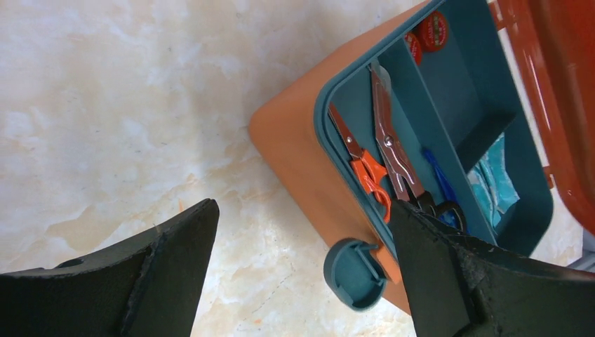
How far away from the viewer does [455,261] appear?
0.280 ft

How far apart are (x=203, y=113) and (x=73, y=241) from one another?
0.129 metres

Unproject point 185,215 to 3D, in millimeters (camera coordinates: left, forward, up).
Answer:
(46, 120, -18)

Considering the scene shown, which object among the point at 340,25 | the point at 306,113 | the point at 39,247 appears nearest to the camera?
the point at 306,113

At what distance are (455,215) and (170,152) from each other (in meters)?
0.217

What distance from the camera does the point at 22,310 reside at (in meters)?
0.050

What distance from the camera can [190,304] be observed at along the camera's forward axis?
114 millimetres

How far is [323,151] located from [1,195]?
0.206 meters

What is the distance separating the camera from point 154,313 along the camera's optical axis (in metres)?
0.087

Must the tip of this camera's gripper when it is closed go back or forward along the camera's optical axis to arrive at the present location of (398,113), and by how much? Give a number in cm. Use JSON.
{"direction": "forward", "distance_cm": 5.1}

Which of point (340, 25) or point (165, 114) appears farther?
point (340, 25)

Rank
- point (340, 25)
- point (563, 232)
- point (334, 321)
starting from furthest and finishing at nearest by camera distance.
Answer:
point (563, 232) → point (334, 321) → point (340, 25)

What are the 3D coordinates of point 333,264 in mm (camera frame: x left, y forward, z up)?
(-18, 174, -55)

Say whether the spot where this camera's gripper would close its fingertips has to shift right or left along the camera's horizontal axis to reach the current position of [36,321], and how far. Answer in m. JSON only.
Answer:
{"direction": "left", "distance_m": 0.047}

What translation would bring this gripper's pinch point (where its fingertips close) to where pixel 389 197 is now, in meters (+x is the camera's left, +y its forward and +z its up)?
(-0.056, 0.046, 0.001)

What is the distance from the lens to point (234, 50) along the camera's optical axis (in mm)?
250

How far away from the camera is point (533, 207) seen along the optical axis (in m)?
0.259

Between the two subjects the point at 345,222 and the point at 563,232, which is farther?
the point at 563,232

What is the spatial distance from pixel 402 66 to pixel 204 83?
15.1 centimetres

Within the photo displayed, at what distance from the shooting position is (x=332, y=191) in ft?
0.600

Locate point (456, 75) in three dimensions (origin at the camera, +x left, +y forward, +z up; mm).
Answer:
(-116, 226, 70)

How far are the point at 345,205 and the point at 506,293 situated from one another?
0.391ft

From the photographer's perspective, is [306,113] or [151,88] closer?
[306,113]

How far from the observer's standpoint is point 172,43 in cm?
22.9

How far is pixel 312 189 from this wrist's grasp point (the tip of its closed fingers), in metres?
0.065

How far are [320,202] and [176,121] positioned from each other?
0.127m

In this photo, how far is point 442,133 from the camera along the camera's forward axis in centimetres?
19.6
